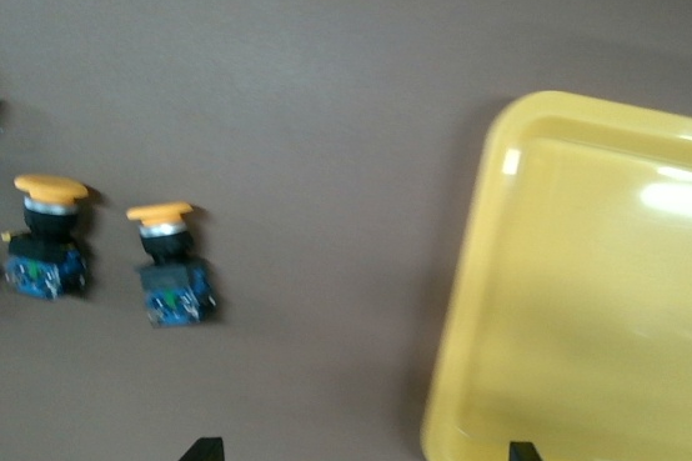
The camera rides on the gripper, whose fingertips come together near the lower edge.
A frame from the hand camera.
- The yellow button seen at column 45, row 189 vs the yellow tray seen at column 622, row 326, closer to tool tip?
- the yellow tray
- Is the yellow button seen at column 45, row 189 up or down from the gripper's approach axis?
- up
